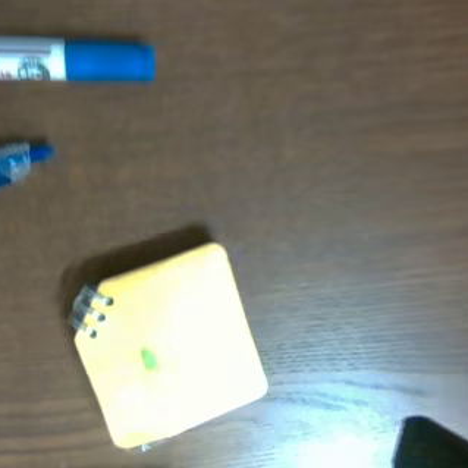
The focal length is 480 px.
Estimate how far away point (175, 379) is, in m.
0.228
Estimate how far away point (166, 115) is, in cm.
22.5
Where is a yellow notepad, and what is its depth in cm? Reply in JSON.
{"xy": [166, 345], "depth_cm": 22.5}
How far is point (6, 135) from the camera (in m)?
0.218
